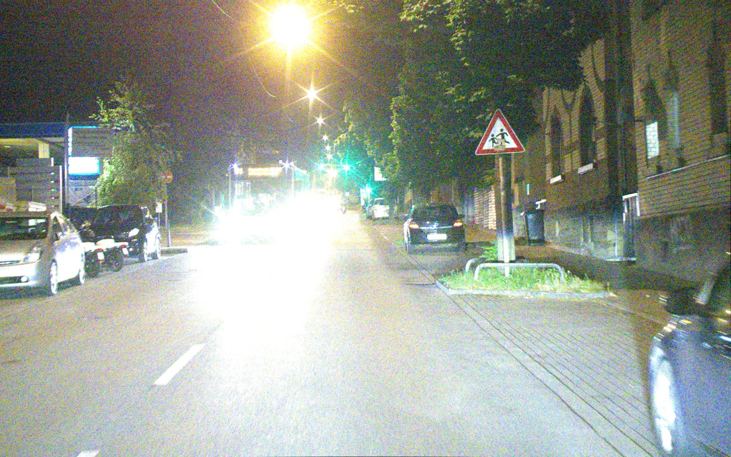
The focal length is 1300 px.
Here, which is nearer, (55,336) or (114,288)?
(55,336)

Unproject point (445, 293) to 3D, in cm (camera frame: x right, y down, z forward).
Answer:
(137, 114, 2163)

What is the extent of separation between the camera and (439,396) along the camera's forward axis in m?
10.5

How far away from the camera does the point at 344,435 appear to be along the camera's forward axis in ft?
28.5

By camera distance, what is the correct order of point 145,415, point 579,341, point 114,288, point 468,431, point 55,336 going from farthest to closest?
point 114,288, point 55,336, point 579,341, point 145,415, point 468,431

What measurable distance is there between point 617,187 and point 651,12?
16.9 feet

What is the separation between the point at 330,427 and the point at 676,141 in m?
15.8

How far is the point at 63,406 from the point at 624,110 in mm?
20741

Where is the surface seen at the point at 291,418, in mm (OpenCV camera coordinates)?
(-518, 1394, 9409)

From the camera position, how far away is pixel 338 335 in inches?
594

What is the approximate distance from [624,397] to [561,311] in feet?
24.8

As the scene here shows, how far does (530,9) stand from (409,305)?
4681mm

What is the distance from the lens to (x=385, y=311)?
59.9 ft

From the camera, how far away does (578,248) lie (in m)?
33.8

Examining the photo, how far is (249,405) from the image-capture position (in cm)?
996

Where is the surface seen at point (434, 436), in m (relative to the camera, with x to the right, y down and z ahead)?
(0.48, 1.41, 8.70)

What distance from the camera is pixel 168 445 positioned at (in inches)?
331

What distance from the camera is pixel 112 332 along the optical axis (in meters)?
16.0

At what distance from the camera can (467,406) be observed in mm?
9851

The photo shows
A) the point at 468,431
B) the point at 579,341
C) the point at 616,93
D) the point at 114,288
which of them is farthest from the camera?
the point at 616,93

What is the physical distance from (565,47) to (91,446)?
40.1 ft

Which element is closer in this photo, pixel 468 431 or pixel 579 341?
pixel 468 431

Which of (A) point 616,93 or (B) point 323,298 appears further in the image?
(A) point 616,93
